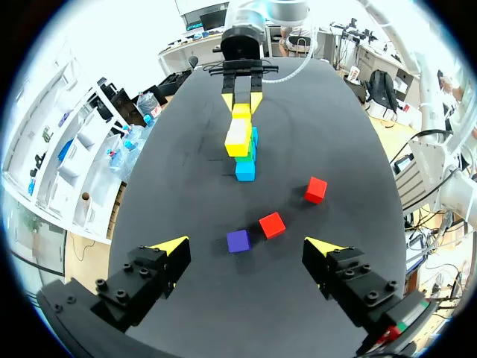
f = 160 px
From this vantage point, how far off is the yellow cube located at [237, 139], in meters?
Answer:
0.228 m
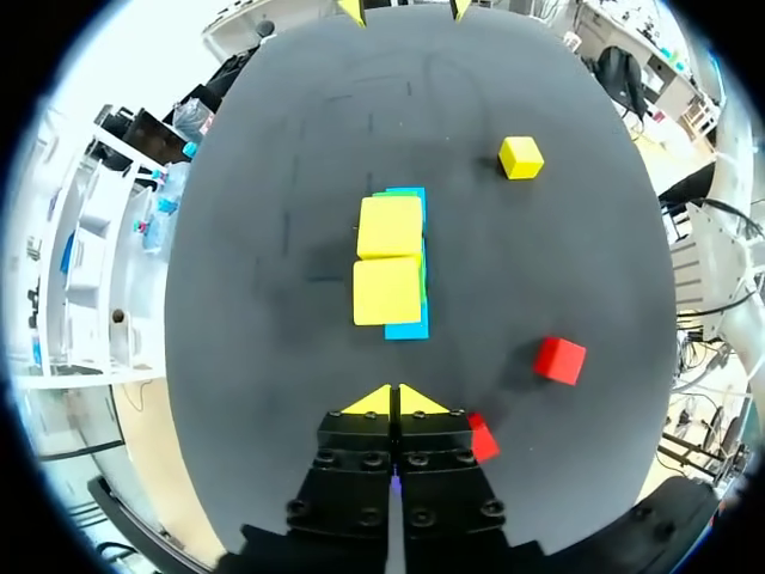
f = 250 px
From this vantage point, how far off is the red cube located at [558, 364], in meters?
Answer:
0.155 m
